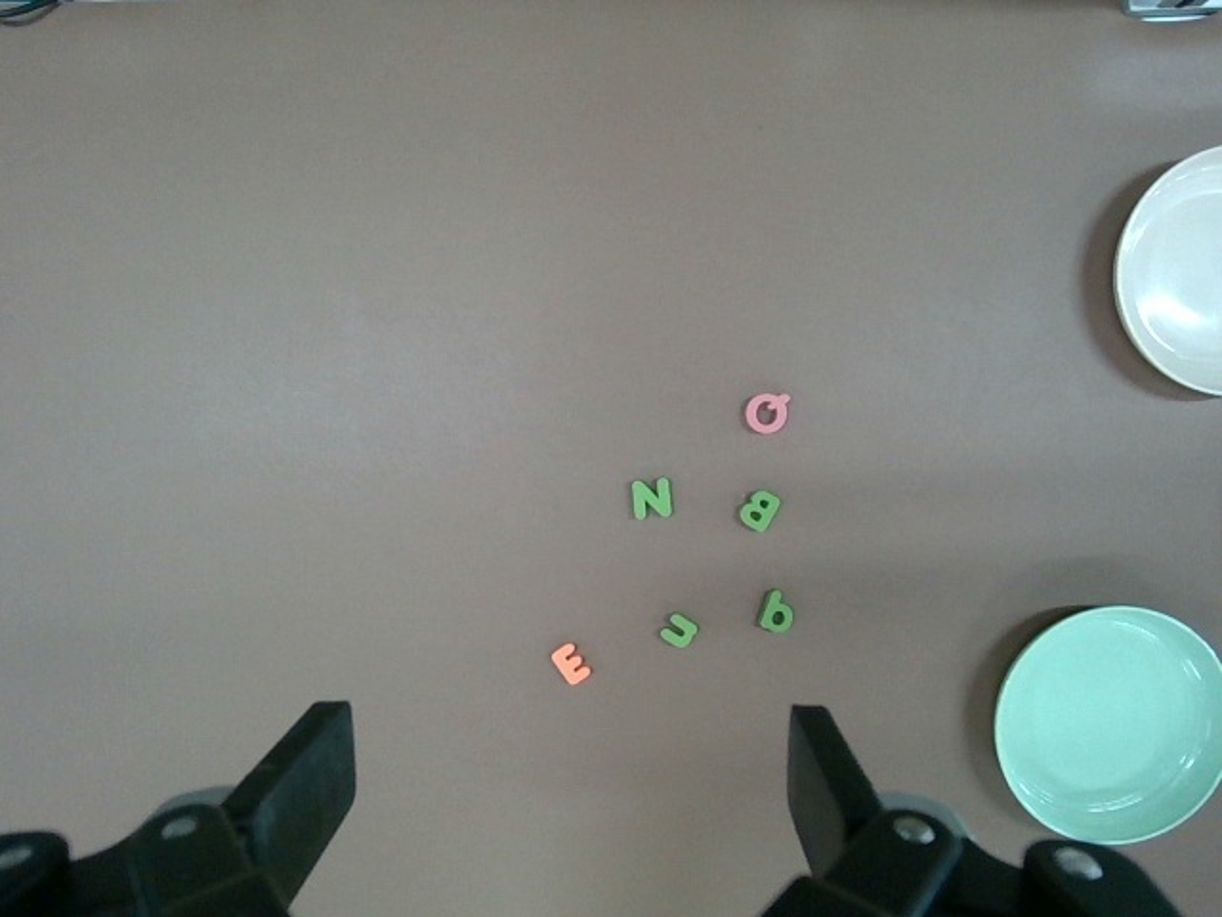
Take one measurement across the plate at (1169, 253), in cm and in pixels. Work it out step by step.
Physical size ~ 16.4 cm
Edge pixels: (1168, 170), (1168, 375)
Size in the image = 375 - 170 = 205 px
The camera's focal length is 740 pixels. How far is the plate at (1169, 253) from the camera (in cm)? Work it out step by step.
Depth = focal length * physical size / size in the image = 740 * 16.4 / 205 = 59.2 cm
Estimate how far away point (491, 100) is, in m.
0.594
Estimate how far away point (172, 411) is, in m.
0.600
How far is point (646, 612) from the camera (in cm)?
61.6
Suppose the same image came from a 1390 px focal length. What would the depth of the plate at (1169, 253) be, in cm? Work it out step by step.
Depth = focal length * physical size / size in the image = 1390 * 16.4 / 205 = 111.2 cm
